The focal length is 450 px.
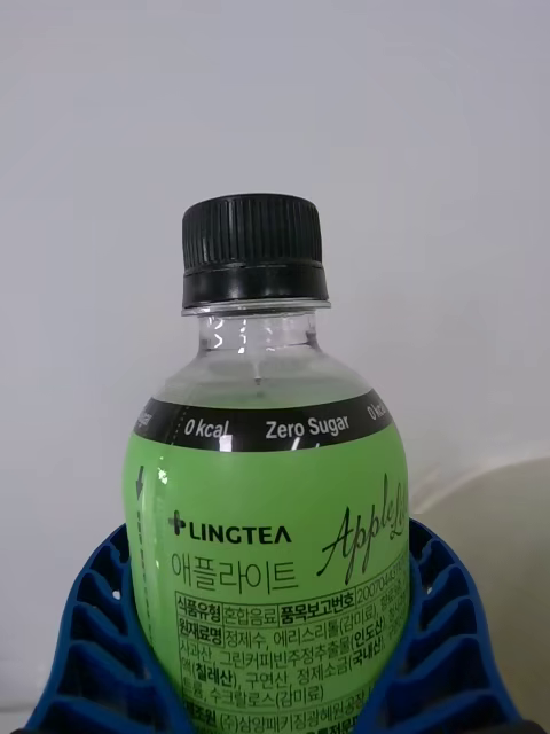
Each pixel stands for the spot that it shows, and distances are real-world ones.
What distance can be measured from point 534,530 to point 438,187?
9.93 inches

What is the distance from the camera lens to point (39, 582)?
38.8cm

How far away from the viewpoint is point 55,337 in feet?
1.13

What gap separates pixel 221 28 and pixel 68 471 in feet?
1.13

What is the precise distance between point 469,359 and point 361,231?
11.3 centimetres

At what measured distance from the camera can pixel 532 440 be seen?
0.31 metres

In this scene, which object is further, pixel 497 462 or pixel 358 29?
pixel 497 462

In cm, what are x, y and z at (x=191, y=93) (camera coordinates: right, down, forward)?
(-5.5, -18.7, 30.3)

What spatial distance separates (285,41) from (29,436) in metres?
0.34

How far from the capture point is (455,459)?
0.33 metres

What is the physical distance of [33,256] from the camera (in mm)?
335

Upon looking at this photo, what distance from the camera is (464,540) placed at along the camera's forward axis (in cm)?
33.2

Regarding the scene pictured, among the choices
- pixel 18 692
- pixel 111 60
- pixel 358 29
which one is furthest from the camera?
pixel 18 692

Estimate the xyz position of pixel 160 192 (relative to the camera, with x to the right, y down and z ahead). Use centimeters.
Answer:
(-8.0, -12.5, 31.8)

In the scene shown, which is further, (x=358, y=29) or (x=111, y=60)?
(x=111, y=60)

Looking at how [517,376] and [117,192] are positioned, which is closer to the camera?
[517,376]

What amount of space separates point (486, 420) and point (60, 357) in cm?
31.9

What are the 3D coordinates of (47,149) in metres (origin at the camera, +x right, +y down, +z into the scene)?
(-0.163, -0.157, 0.321)

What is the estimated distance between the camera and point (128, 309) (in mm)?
335

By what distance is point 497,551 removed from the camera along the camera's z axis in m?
0.33

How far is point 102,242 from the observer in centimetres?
32.8

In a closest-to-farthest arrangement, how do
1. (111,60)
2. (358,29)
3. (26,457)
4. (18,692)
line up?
1. (358,29)
2. (111,60)
3. (26,457)
4. (18,692)

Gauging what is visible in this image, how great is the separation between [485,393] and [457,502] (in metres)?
0.09
